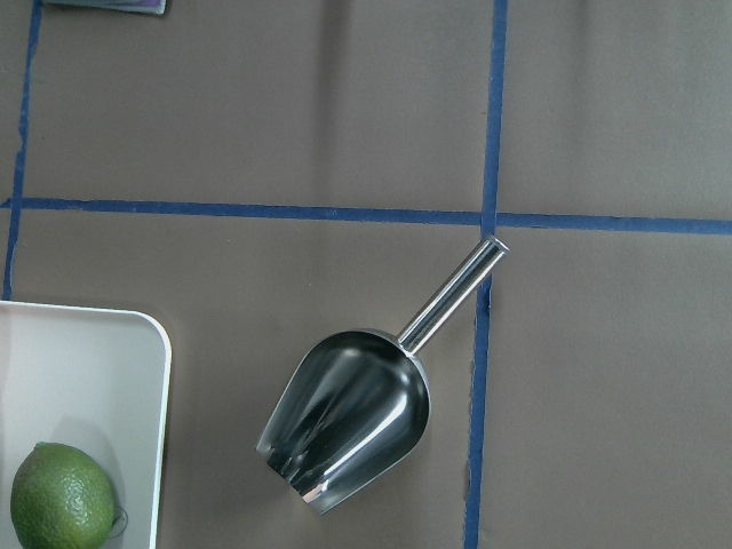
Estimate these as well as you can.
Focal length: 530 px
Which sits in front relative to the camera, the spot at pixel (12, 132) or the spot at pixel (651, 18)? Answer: spot at pixel (651, 18)
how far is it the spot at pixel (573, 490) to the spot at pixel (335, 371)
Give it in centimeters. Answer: 19.0
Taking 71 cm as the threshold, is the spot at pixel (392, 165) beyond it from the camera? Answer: no
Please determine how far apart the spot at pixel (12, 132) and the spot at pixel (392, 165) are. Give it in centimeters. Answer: 34.3
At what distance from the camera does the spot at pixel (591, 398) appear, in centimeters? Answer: 37.8
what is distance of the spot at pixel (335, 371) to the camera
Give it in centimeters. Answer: 36.9
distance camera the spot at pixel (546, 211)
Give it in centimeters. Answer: 39.0
